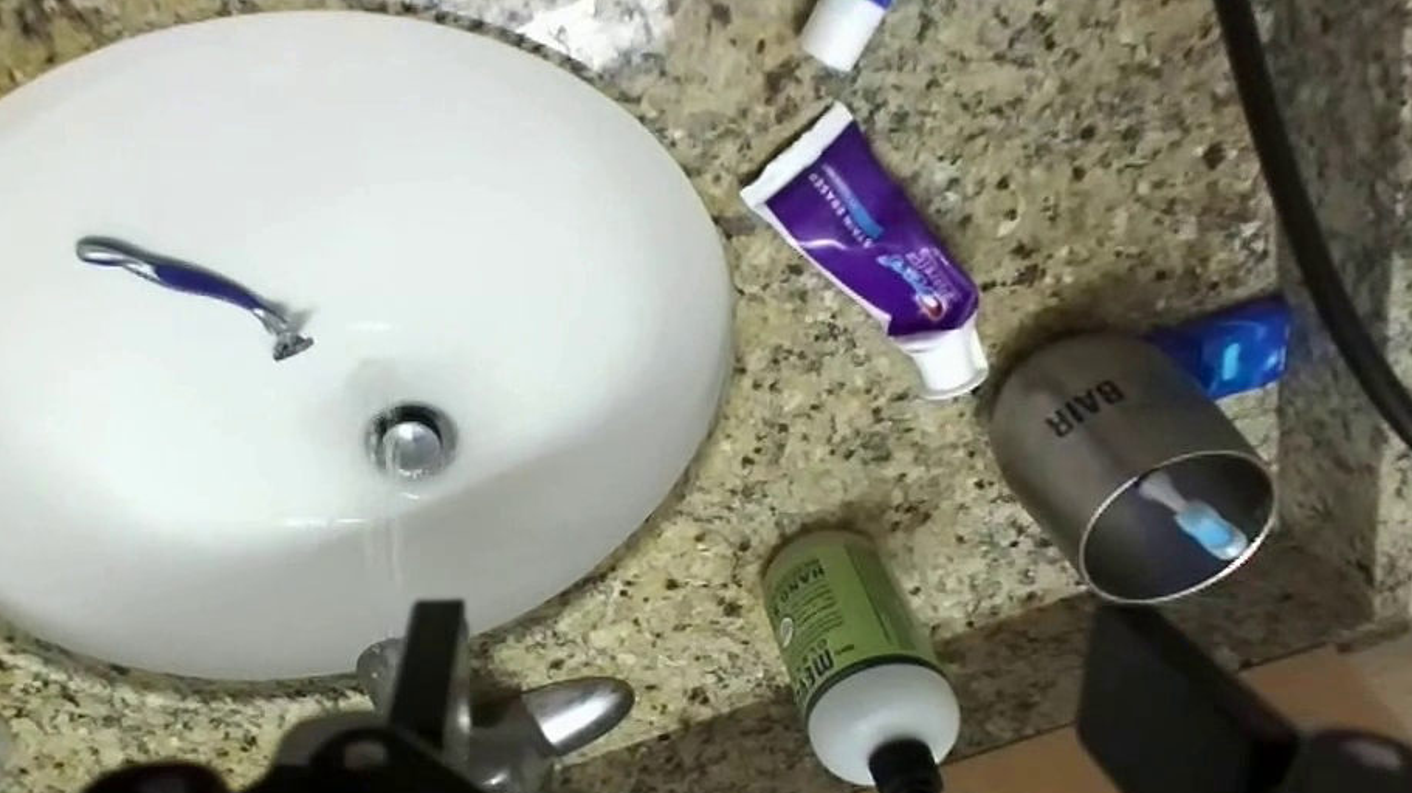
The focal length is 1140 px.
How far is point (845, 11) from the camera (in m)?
0.41
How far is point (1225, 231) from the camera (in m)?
0.51
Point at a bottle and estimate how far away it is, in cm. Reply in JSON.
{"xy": [848, 617], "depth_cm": 53.1}
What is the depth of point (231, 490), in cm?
60.8
